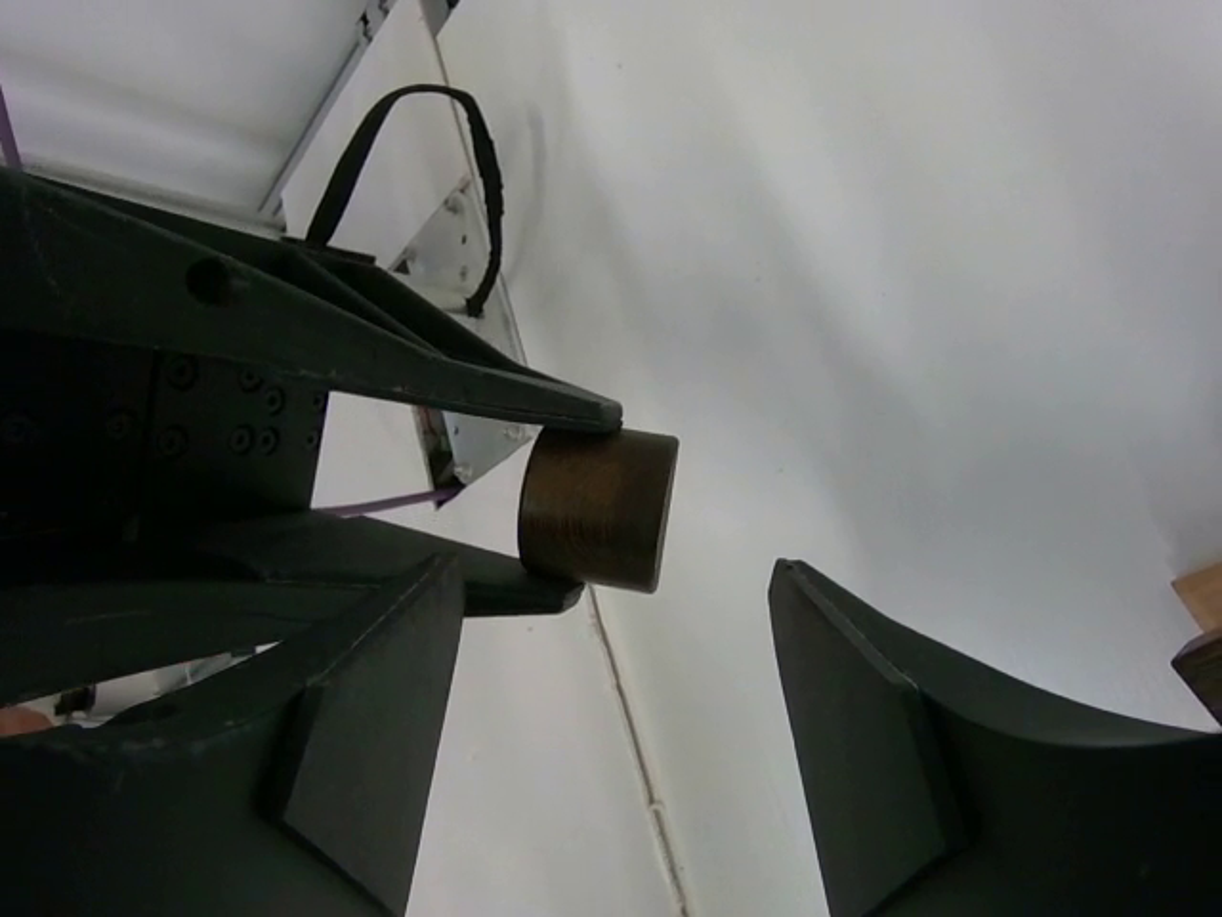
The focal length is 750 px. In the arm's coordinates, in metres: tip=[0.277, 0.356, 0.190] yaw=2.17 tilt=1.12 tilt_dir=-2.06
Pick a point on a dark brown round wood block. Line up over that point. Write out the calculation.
Dark brown round wood block: at (596, 491)
Where the gripper would land: (643, 573)
Offset right in the picture ~ -0.005 m
Offset up in the picture ~ 0.017 m
Picture right, in the arm's axes = (cos(yaw), sin(yaw)) = (cos(2.17), sin(2.17)) = (-0.564, 0.826)
Picture up, in the arm's axes = (-sin(yaw), cos(yaw)) = (-0.826, -0.564)
Move = offset right * picture right + offset up * picture up = -0.005 * (-0.564, 0.826) + 0.017 * (-0.826, -0.564) = (-0.011, -0.014) m
Goal = tip + move = (0.277, 0.356) + (-0.011, -0.014) = (0.266, 0.342) m
Length of the move = sqrt((-0.011)**2 + (-0.014)**2) = 0.018 m
Lined up already (within 0.02 m)? 0.018 < 0.02, so yes
